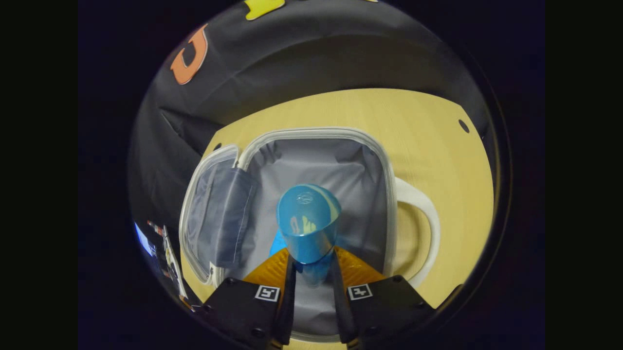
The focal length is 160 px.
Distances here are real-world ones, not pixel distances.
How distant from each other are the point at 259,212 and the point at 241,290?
22.5cm

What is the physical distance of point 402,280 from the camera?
2.49 inches

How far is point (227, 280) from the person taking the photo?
6.8 centimetres

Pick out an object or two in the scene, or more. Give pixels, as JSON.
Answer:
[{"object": "blue bottle", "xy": [308, 223]}, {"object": "open suitcase", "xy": [389, 160]}]

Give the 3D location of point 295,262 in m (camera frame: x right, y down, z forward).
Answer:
(-0.010, 0.061, 0.108)

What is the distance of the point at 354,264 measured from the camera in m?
0.101

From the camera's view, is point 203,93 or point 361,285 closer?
point 361,285

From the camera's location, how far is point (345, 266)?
0.099 m

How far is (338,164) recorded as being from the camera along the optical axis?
0.264 m

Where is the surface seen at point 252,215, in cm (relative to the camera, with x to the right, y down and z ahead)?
(-10.4, 5.3, 27.7)

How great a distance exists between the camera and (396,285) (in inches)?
2.41

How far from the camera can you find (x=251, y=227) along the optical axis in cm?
27.0

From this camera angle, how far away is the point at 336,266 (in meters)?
0.102

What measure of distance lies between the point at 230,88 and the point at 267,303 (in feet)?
2.110

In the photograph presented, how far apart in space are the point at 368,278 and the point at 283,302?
0.175ft

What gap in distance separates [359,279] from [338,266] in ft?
0.075

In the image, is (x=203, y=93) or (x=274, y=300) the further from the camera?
(x=203, y=93)
